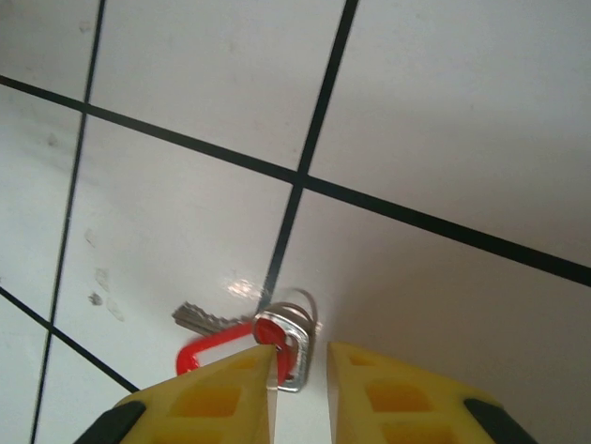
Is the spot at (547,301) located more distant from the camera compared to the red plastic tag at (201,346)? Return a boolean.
false
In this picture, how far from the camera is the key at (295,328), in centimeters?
10.9 centimeters
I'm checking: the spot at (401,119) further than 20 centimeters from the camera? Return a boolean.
false
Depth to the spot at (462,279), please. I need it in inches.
3.6 inches
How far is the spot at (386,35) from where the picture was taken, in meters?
0.096 meters
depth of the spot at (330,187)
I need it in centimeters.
10.5 centimeters
